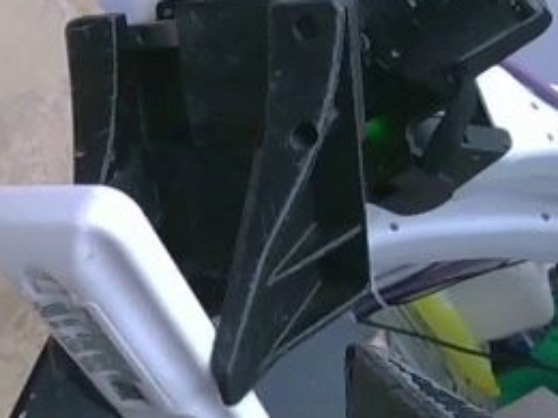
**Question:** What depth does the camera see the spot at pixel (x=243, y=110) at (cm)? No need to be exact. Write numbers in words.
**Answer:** twenty-eight centimetres

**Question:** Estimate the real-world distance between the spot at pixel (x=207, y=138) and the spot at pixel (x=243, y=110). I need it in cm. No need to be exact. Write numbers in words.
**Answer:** two centimetres

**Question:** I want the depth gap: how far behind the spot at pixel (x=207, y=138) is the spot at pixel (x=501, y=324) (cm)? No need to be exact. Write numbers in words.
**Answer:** seventy-nine centimetres

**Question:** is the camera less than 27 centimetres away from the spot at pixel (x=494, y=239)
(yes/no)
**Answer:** no

